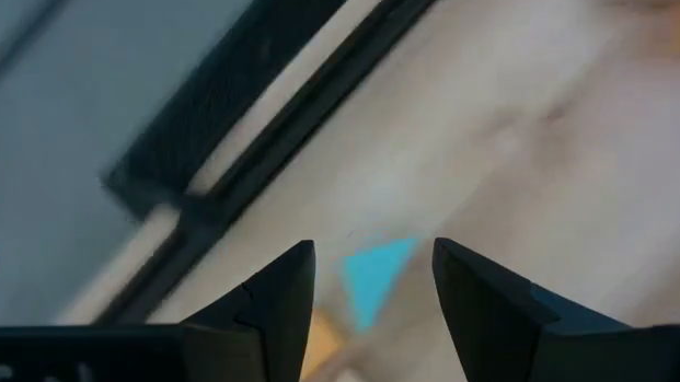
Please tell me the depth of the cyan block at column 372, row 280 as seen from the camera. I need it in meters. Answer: About 0.182 meters
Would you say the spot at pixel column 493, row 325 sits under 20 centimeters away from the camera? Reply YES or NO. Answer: YES
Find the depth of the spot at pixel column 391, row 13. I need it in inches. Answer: About 8.5 inches
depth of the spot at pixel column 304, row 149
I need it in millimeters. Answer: About 226 millimeters
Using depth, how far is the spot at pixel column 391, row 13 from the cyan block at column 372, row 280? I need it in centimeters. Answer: About 15.9 centimeters
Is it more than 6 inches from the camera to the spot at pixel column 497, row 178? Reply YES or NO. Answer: YES
